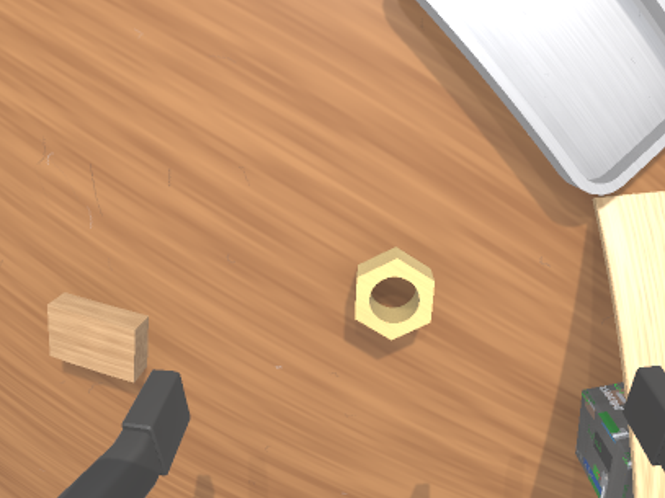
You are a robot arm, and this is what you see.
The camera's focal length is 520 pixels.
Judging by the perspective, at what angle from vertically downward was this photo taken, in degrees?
17°.
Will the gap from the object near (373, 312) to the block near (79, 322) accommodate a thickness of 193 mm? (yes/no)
No.
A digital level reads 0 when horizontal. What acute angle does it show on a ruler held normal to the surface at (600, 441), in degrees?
0°.
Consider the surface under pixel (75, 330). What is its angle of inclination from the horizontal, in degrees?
0°.
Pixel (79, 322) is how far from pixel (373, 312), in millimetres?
141 mm.
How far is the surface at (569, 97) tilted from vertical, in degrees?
90°.
